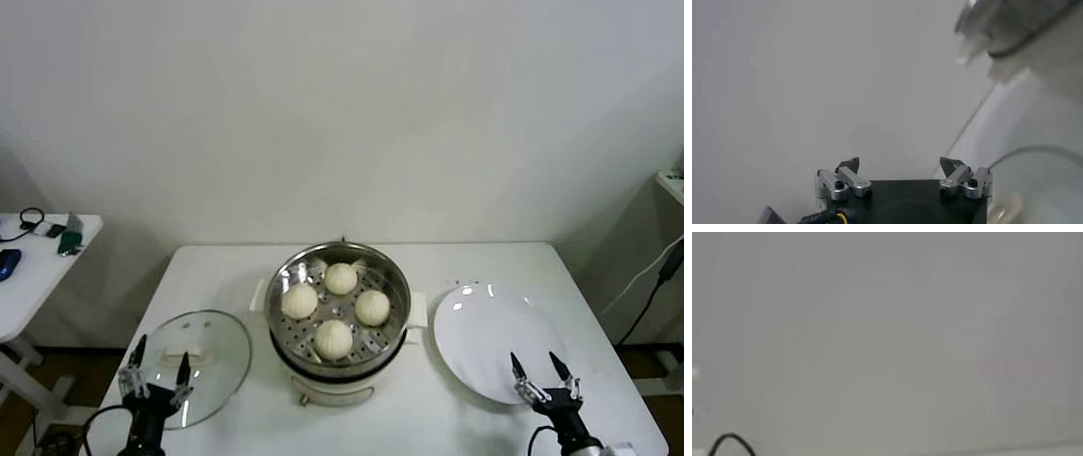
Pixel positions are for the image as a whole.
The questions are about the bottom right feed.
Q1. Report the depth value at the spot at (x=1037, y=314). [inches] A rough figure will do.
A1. Around 24 in.

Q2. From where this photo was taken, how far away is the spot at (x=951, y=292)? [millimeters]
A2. It's roughly 635 mm from the lens.

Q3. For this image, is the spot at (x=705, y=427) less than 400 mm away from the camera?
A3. no

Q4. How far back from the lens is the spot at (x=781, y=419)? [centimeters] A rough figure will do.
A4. I'd say 71 cm.

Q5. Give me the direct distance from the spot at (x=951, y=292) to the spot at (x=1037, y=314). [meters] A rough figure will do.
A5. That's roughly 0.13 m.

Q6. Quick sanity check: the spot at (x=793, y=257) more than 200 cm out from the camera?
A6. no

